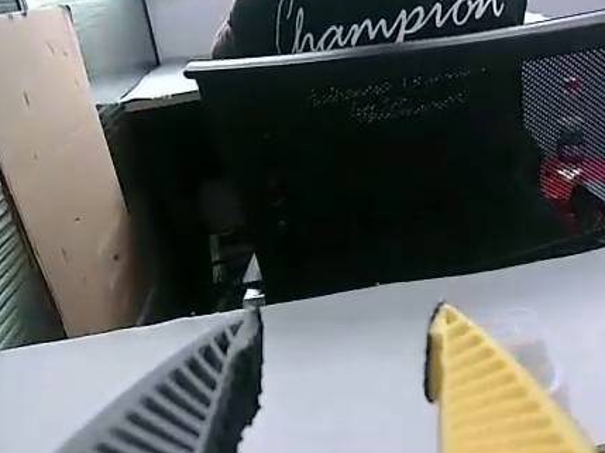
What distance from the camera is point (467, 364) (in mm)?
112

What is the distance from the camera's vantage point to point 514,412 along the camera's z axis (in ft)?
0.332

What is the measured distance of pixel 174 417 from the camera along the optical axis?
0.094 metres

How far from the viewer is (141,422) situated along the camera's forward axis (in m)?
0.092

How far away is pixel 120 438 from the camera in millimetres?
89

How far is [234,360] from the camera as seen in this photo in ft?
0.350

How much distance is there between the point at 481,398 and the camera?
0.105 meters

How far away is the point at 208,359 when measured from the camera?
0.105 meters

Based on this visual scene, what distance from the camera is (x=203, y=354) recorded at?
10.5 cm
